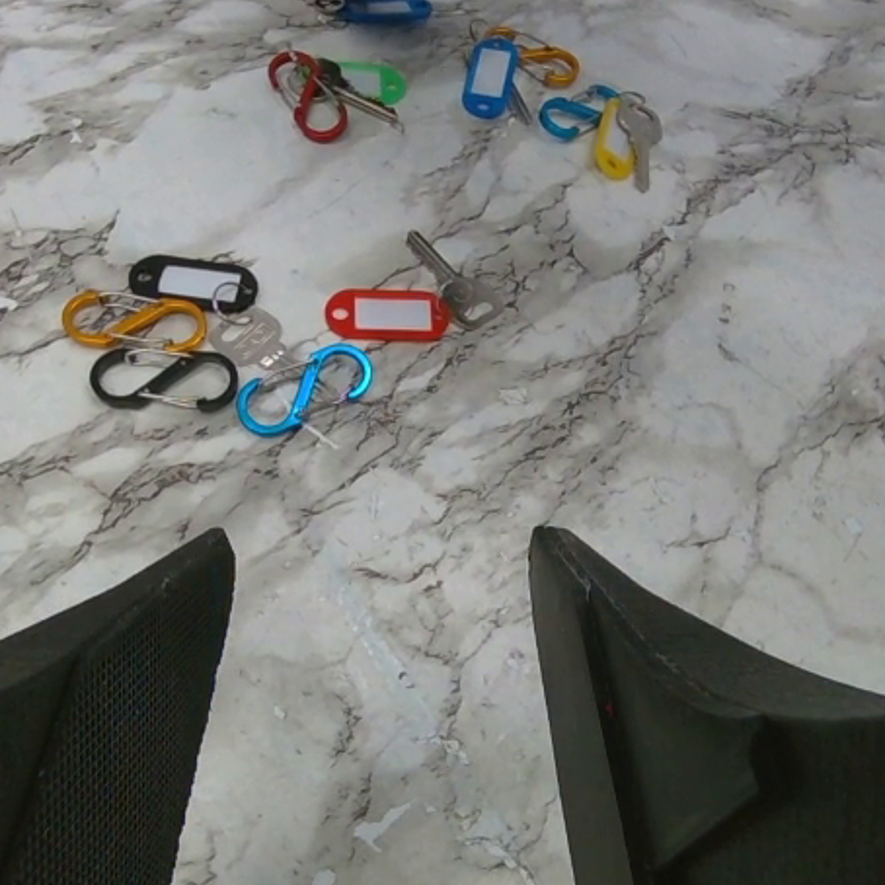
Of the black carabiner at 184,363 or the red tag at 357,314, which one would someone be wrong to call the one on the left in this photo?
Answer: the red tag
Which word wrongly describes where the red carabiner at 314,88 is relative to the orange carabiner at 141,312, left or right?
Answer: left
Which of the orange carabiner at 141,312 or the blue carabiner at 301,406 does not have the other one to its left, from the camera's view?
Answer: the orange carabiner
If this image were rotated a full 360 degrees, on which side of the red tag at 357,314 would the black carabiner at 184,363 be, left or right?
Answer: left
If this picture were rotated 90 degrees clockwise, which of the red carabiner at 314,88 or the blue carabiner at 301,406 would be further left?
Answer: the blue carabiner
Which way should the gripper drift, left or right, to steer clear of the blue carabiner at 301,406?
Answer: right
